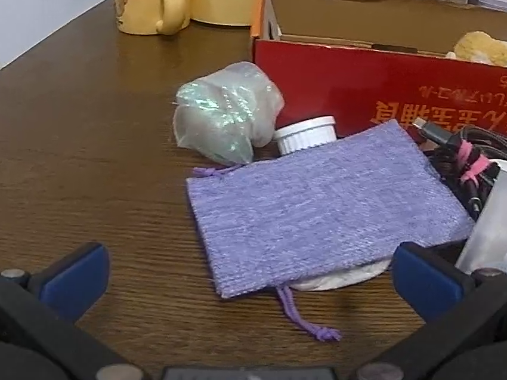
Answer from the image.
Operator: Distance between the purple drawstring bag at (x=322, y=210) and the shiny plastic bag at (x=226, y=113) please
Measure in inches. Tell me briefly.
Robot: Close to 3.3 inches.
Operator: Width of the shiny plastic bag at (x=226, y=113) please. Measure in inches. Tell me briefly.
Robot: The shiny plastic bag at (x=226, y=113): about 2.5 inches.
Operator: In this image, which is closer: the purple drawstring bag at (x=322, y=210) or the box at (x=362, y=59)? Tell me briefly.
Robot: Looks like the purple drawstring bag.
